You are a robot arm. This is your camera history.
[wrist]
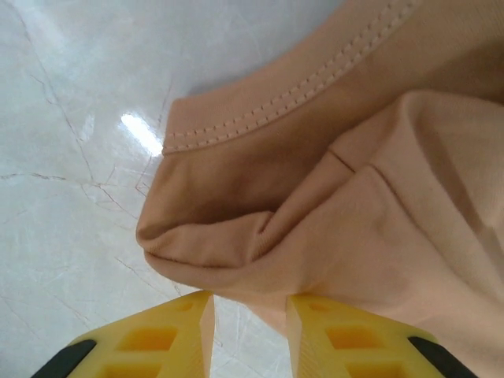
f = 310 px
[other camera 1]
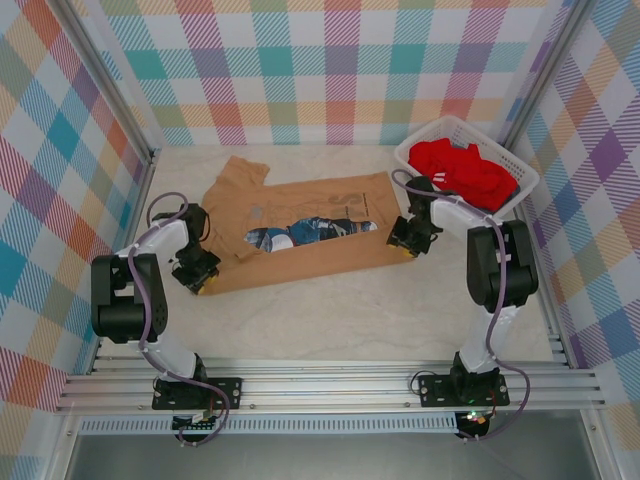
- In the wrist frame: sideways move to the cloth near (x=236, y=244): left by 4 mm
